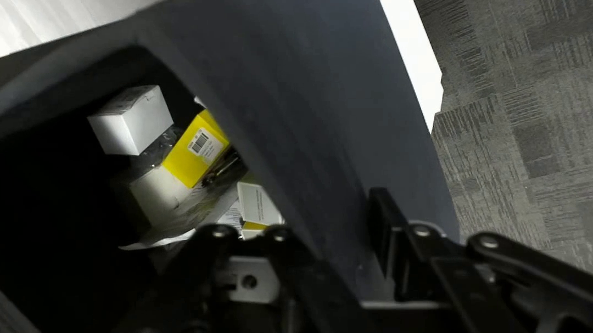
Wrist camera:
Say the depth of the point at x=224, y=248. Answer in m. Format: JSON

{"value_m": 0.114}

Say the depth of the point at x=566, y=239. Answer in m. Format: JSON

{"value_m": 1.418}

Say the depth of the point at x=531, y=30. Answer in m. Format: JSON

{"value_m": 1.148}

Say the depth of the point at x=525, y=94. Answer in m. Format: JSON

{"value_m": 1.234}

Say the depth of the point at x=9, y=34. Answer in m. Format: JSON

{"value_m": 0.552}

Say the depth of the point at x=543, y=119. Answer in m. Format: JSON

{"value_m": 1.255}

